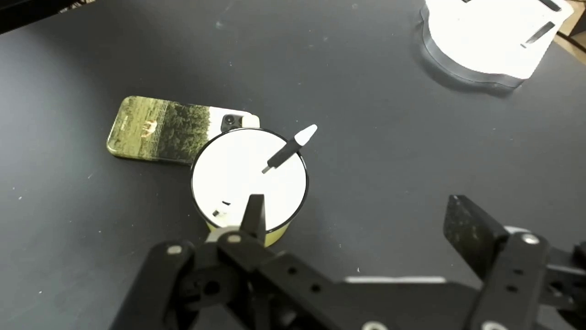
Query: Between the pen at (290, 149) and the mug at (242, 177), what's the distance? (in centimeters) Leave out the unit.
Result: 4.7
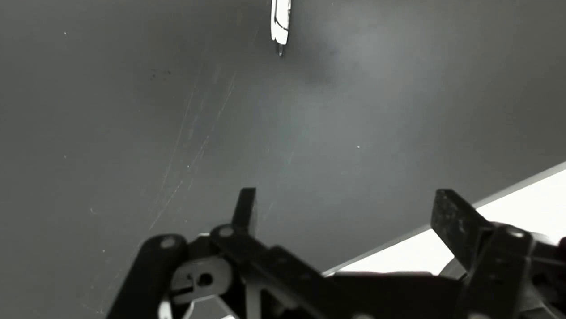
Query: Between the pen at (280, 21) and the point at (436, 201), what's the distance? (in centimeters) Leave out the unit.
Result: 19.0
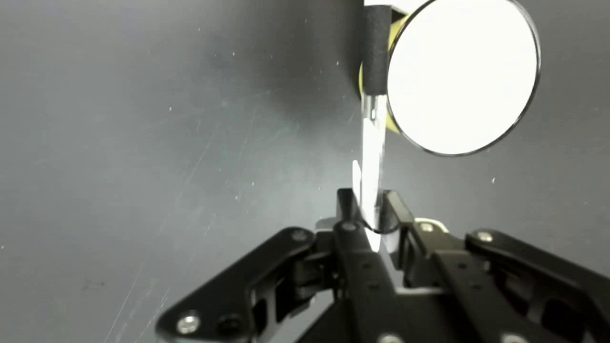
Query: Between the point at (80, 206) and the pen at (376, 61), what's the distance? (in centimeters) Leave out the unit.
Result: 27.0
